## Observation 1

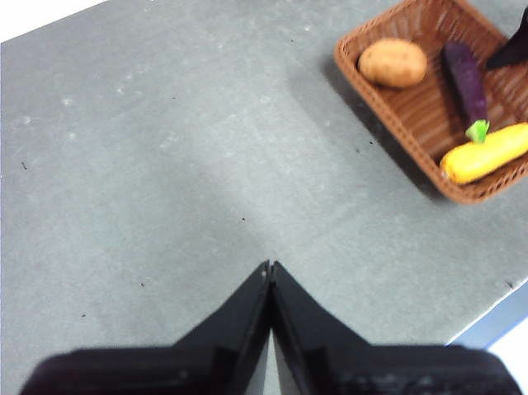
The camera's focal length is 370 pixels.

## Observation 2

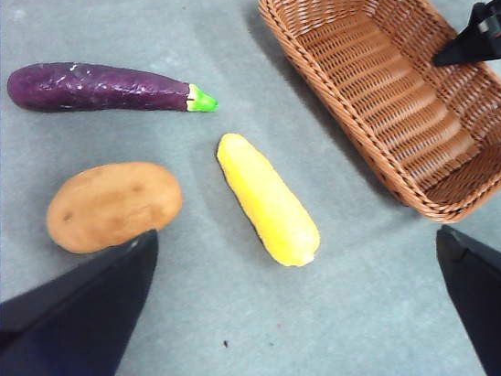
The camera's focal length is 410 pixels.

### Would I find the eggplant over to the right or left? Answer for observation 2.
left

